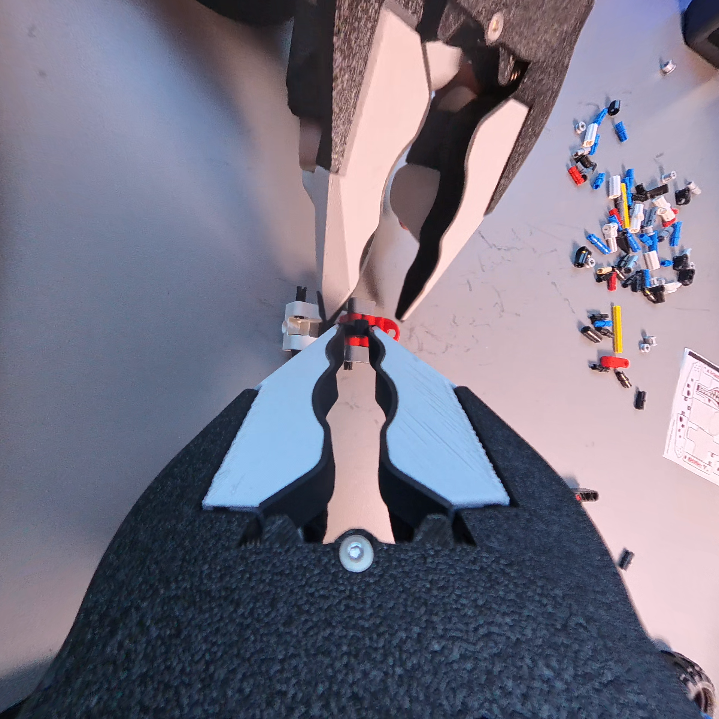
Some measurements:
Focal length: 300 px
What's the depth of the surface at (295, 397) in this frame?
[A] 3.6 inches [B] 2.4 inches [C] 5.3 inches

A

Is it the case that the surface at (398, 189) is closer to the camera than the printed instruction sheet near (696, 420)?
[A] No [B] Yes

B

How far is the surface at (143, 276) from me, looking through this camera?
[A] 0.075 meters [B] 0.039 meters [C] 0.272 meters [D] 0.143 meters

D

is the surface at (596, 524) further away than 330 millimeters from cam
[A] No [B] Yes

A

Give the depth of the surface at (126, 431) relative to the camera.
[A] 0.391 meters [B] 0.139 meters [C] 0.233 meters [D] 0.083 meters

B

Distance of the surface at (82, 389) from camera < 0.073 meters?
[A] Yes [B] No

B

